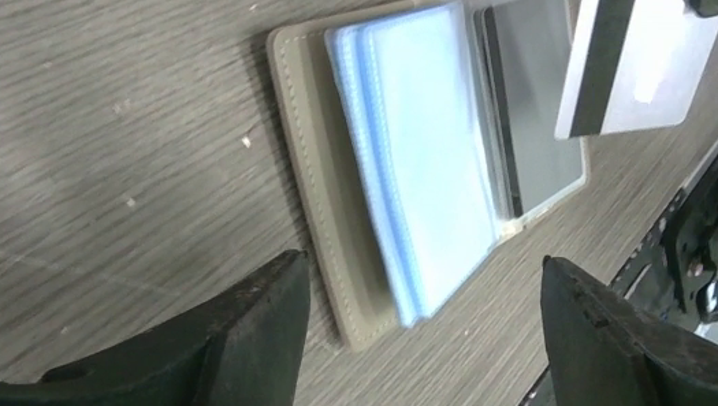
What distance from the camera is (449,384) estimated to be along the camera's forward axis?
0.776 ft

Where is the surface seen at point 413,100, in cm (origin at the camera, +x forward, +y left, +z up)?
(18.4, -1.8, 3.2)

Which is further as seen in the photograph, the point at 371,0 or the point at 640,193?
the point at 640,193

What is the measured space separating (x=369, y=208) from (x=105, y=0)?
8.7 centimetres

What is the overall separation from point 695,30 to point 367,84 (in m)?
0.112

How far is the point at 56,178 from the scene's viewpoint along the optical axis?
0.142 m

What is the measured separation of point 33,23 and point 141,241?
0.054 m

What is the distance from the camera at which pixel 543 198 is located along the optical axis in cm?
25.3

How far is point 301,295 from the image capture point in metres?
0.145

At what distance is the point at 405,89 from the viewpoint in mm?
181

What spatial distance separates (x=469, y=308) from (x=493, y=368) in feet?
0.115

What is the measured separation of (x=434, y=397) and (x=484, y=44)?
138mm

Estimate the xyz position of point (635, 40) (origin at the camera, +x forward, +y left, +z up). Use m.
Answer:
(0.183, -0.091, 0.054)

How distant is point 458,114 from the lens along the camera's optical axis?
0.205 metres

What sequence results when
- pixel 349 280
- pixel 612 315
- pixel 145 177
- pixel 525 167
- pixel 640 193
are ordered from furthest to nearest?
pixel 640 193
pixel 525 167
pixel 349 280
pixel 145 177
pixel 612 315

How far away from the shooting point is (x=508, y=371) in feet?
0.858

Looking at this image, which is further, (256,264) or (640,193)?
(640,193)

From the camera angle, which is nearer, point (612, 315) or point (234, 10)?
point (612, 315)

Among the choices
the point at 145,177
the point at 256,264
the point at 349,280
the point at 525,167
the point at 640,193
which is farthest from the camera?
the point at 640,193

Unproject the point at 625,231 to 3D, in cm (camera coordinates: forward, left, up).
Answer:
(32.3, -15.3, -1.7)

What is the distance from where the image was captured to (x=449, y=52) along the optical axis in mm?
198

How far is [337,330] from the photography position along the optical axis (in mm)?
199

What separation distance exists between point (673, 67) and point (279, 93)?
0.438ft
